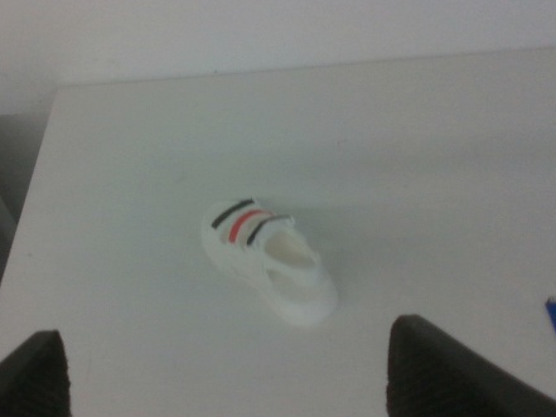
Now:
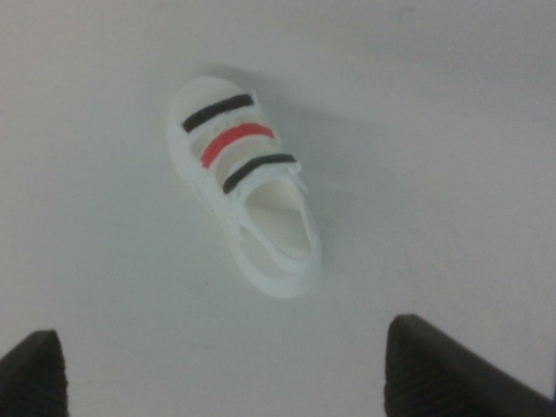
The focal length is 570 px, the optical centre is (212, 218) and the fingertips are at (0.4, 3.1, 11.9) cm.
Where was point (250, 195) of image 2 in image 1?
[266, 244]
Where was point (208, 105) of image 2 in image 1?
[224, 210]
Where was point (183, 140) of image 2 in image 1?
[213, 236]
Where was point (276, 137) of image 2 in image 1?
[274, 213]
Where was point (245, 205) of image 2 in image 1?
[265, 251]
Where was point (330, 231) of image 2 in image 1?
[338, 277]
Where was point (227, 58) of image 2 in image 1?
[233, 194]
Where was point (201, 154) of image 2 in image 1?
[227, 237]
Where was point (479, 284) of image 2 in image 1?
[462, 283]
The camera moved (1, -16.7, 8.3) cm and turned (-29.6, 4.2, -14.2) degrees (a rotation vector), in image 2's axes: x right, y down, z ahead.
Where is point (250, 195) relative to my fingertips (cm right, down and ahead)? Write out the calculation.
Match in image 1: (266, 244)
Lens distortion: small
Without the rotation = (266, 244) rotated by (29.6, -4.2, 14.2) degrees = (258, -59)
Shift in y = -59 − 195 = -254 px
Pixels from centre = -59 − 218 = -277 px
Depth = (focal length × move down − pixels from centre × move ahead) ÷ shift = (570 × (-16.7) − (-277) × 8.3) ÷ (-254) = (-9519 − (-2299.1)) ÷ (-254) = -7219.9 ÷ (-254) = 28.4 cm
Right of the camera = (x − centre x) × depth ÷ focal length = (250 − 212) × 28.4 ÷ 570 = 1.9 cm
Down from the camera = (y − centre y) × depth ÷ focal length = (195 − 218) × 28.4 ÷ 570 = -1.1 cm
Offset = (right, down, depth) − fingertips = (1.9, -1.1, 28.4) − (0.4, 3.1, 11.9) = (1.5, -4.2, 16.5) cm
Between the fingers? no
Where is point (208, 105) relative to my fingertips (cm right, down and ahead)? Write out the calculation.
Match in image 1: (224, 210)
Lens distortion: small
Without the rotation = (224, 210) rotated by (29.6, -4.2, 14.2) degrees = (223, -115)
Shift in y = -115 − 105 = -220 px
Pixels from centre = -115 − 218 = -333 px
Depth = (focal length × move down − pixels from centre × move ahead) ÷ shift = (570 × (-16.7) − (-333) × 8.3) ÷ (-220) = (-9519 − (-2763.9)) ÷ (-220) = -6755.1 ÷ (-220) = 30.7 cm
Right of the camera = (x − centre x) × depth ÷ focal length = (208 − 212) × 30.7 ÷ 570 = -0.2 cm
Down from the camera = (y − centre y) × depth ÷ focal length = (105 − 218) × 30.7 ÷ 570 = -6.1 cm
Offset = (right, down, depth) − fingertips = (-0.2, -6.1, 30.7) − (0.4, 3.1, 11.9) = (-0.6, -9.2, 18.8) cm
Between the fingers? no
